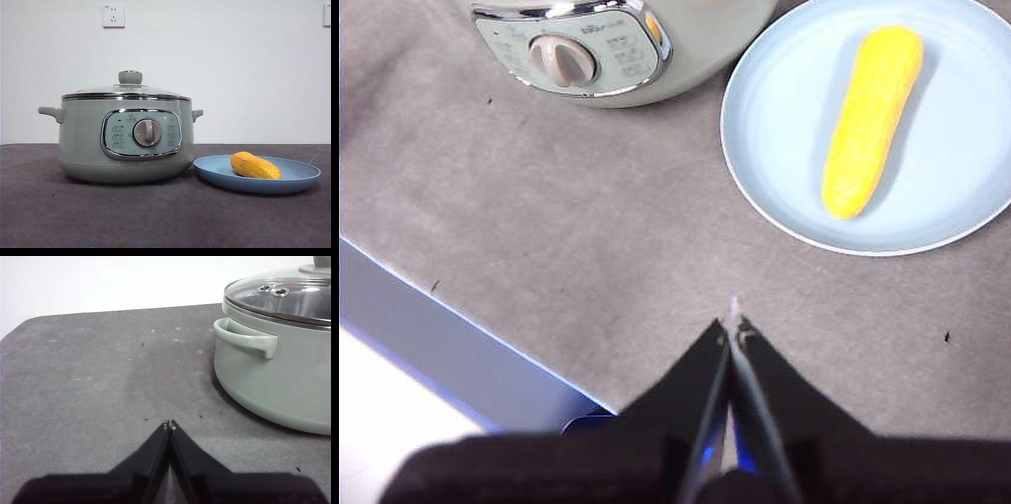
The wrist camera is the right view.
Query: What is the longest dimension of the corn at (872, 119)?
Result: 131 millimetres
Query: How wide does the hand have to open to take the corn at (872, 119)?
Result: 36 millimetres
